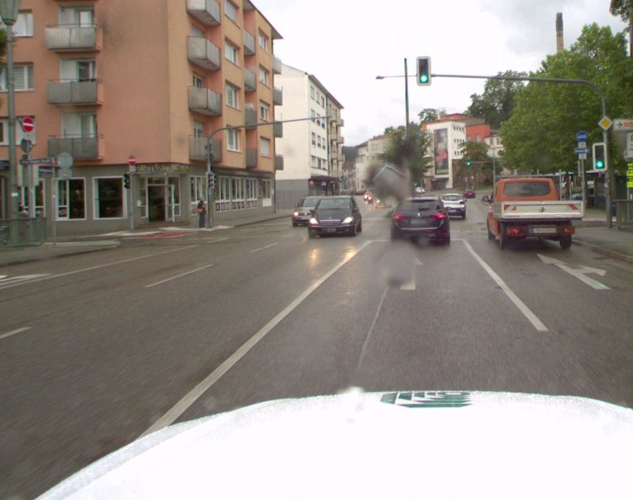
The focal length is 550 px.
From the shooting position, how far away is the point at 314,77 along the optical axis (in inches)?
2661

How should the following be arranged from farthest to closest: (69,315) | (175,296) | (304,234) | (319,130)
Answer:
(319,130), (304,234), (175,296), (69,315)

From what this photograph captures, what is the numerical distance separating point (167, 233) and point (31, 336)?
75.4ft

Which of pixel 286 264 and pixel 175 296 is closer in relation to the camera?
pixel 175 296

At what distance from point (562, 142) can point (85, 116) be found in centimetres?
3120

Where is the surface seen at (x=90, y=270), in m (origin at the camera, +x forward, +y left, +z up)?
(13.63, 4.92, -0.38)

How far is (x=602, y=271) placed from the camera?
9409mm

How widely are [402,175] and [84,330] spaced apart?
28.8 m

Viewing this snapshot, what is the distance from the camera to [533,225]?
45.4 ft

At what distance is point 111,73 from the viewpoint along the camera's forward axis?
3108 cm

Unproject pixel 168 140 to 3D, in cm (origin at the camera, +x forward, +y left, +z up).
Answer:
(3091, 772, 592)

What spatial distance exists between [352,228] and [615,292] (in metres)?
14.3

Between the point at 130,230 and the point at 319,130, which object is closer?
the point at 130,230

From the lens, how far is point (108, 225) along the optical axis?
106ft

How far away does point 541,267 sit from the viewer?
9.98 m

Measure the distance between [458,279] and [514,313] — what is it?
8.49 ft

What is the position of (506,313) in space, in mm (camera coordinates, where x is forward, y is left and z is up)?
(6433, -2307, -766)

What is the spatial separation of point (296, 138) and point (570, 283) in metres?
61.1

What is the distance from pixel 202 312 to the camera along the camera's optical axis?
740cm

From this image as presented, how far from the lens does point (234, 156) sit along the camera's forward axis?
3803 centimetres

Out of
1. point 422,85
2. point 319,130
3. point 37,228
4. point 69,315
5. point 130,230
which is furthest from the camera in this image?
point 319,130

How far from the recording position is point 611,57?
54.3 feet

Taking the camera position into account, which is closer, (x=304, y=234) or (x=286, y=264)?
(x=286, y=264)
